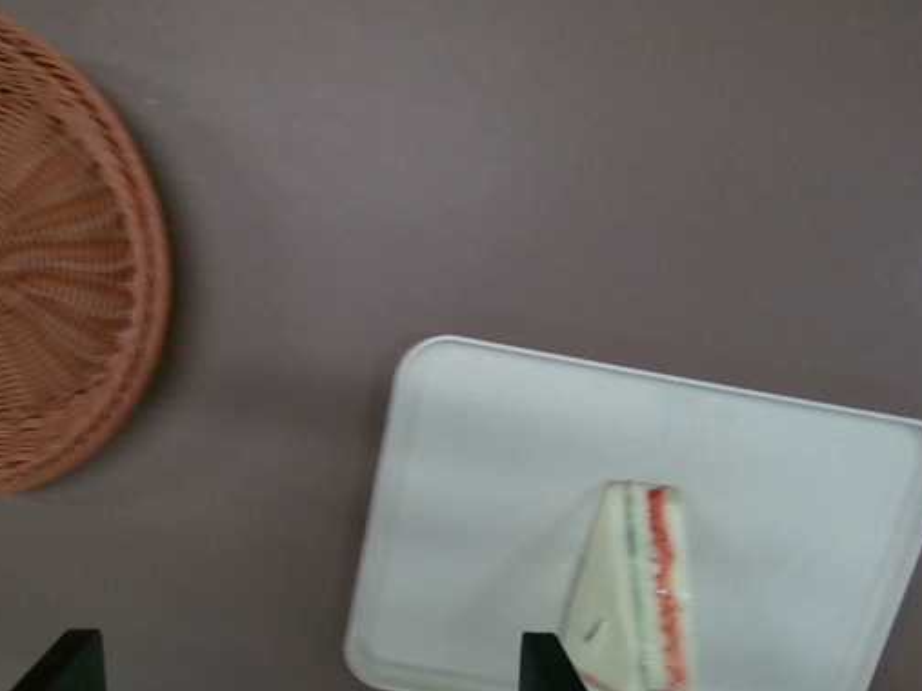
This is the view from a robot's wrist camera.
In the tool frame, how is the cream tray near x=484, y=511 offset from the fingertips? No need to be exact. It's 9 centimetres right, 7 centimetres down and 32 centimetres forward in the gripper's frame.
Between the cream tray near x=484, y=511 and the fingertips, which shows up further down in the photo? In the photo, the fingertips appear further down.
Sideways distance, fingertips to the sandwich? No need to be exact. Around 19 centimetres right.
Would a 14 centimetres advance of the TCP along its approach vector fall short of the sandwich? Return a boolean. True
